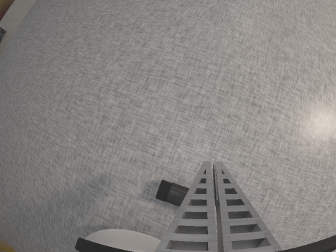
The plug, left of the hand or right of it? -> Left
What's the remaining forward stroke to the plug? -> 19 mm
